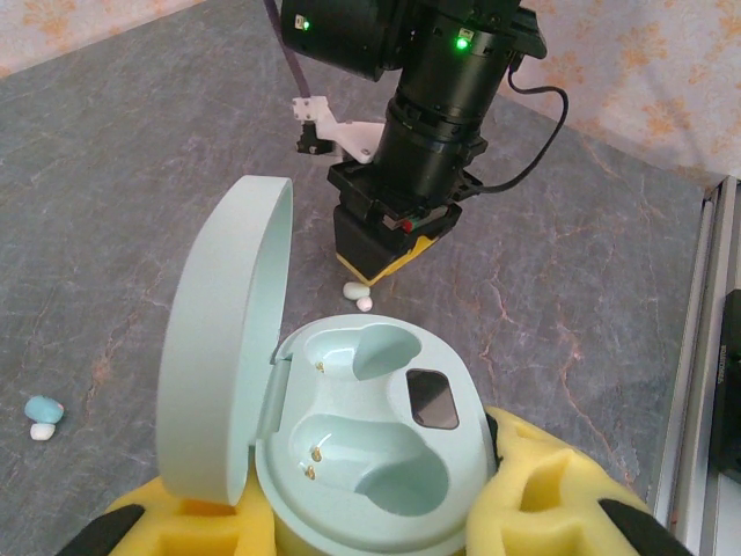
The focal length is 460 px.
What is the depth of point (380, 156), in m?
0.30
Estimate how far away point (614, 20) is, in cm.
53.8
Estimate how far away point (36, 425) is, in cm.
27.2
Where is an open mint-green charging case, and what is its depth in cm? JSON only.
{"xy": [382, 446], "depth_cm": 7.7}
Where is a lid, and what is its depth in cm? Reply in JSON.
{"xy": [226, 348], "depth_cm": 5.7}
